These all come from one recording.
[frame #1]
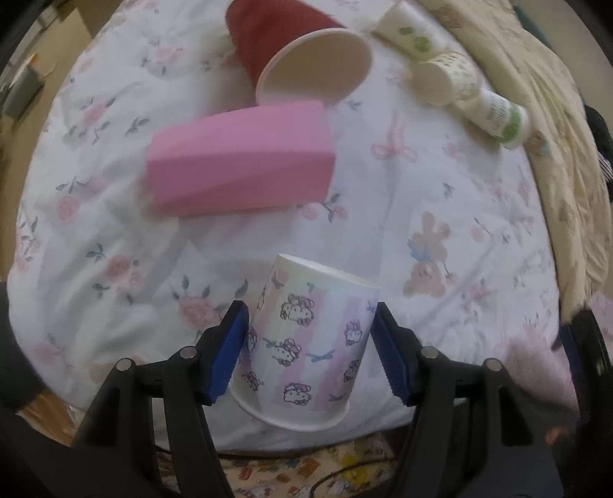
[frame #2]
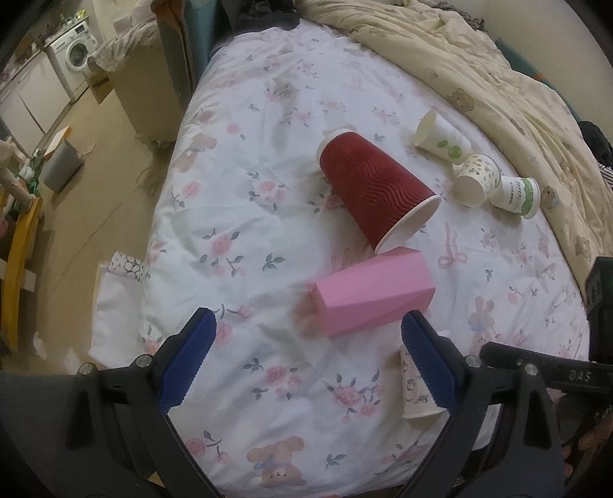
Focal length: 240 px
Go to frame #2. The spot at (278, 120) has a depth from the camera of 301 millimeters.
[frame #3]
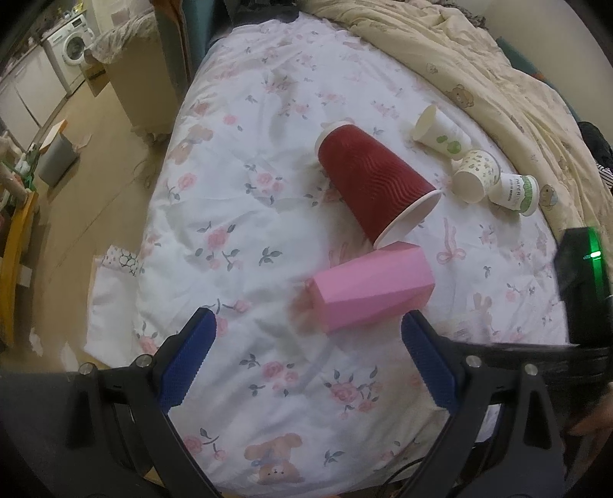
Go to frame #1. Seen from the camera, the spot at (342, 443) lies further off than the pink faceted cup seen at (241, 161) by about 65 millimeters.
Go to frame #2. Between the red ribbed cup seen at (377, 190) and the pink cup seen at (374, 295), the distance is 90 millimeters.
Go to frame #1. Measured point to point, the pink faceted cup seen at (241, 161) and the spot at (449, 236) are 196 millimeters apart.
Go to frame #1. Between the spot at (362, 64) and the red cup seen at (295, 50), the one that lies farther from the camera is the spot at (362, 64).
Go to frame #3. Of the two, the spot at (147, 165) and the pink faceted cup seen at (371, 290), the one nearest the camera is the pink faceted cup seen at (371, 290).
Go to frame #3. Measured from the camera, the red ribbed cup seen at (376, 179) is 193 millimeters away.
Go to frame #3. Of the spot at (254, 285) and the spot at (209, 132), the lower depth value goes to the spot at (254, 285).
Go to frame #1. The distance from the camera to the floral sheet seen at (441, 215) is 198 millimeters.
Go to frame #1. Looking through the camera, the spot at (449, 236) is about 199 millimeters away.
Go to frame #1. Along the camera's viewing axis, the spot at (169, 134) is 98 millimeters out.
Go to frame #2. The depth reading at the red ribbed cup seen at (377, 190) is 197 millimeters.
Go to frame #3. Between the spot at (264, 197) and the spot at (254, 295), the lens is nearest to the spot at (254, 295).
